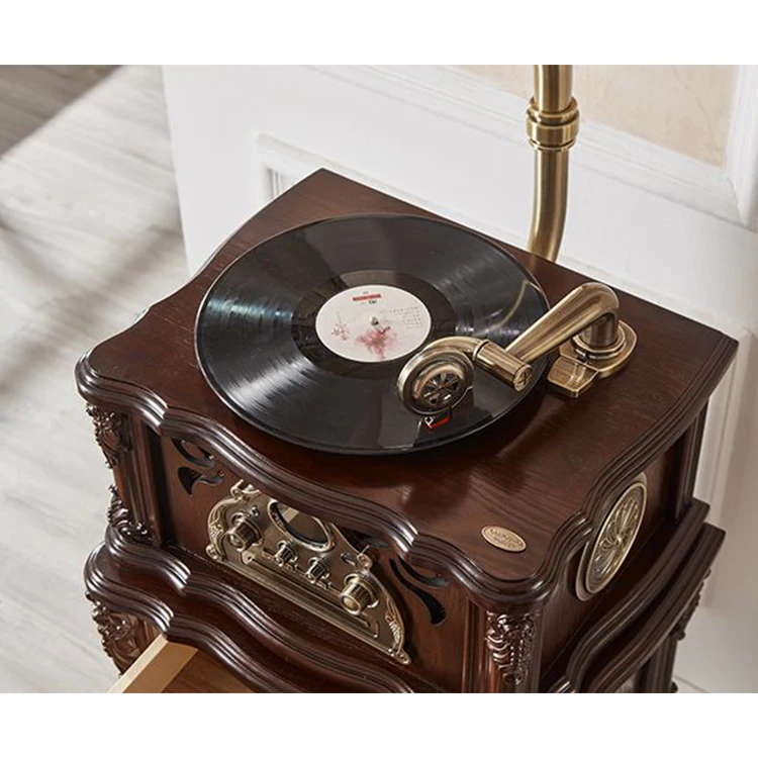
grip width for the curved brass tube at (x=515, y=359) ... 4 centimetres.
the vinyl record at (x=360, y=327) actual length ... 29 centimetres.
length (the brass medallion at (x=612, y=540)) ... 12 centimetres.
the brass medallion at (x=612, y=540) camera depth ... 173 centimetres.
